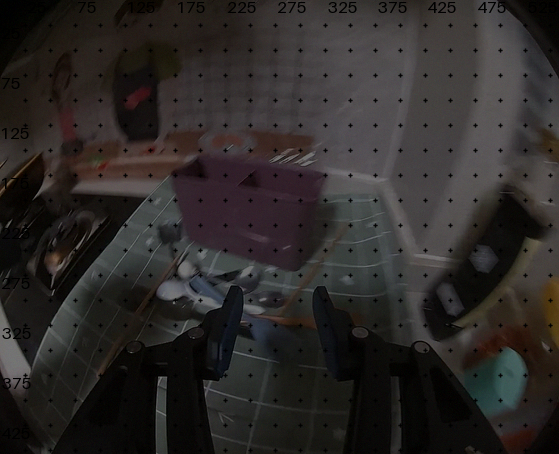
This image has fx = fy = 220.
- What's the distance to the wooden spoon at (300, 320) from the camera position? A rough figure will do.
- About 218 mm from the camera.
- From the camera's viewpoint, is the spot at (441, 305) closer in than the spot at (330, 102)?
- Yes
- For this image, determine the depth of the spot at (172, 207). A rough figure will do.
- I'd estimate 362 mm.
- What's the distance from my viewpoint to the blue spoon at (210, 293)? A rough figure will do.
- The depth is 236 mm.
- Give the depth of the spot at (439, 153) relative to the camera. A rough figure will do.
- Estimated at 186 mm.
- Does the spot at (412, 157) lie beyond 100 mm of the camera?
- Yes
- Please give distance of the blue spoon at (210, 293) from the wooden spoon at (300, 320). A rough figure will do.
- It comes to 108 mm.
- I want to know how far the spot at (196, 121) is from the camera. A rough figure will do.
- Close to 357 mm.
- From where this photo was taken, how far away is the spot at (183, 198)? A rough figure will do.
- Roughly 252 mm from the viewpoint.
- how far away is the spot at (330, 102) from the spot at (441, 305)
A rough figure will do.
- Straight line: 340 mm.
